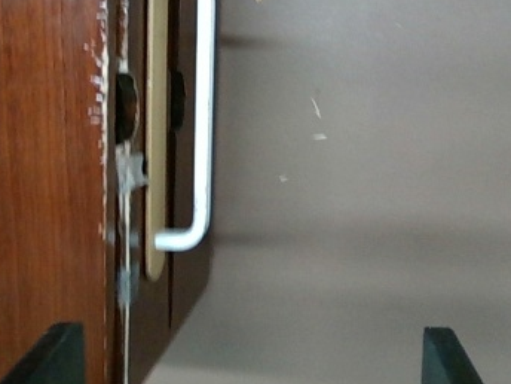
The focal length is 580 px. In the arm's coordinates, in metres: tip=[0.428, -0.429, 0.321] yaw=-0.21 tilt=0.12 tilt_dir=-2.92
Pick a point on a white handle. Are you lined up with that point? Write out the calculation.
White handle: at (173, 240)
Going straight down, the gripper lands at: (320, 142)
Error right in the picture ~ -0.075 m
Error up in the picture ~ -0.027 m
Picture right, in the arm's axes = (cos(yaw), sin(yaw)) = (cos(-0.21), sin(-0.21)) = (0.978, -0.208)
Picture up, in the arm's axes = (-sin(yaw), cos(yaw)) = (0.208, 0.978)
Move = error right * picture right + error up * picture up = -0.075 * (0.978, -0.208) + (-0.027) * (0.208, 0.978) = (-0.079, -0.011) m
Goal = tip + move = (0.428, -0.429) + (-0.079, -0.011) = (0.349, -0.440) m
Distance to move = sqrt((-0.079)**2 + (-0.011)**2) = 0.080 m
Lined up (within 0.02 m)? 0.080 >= 0.02, so no
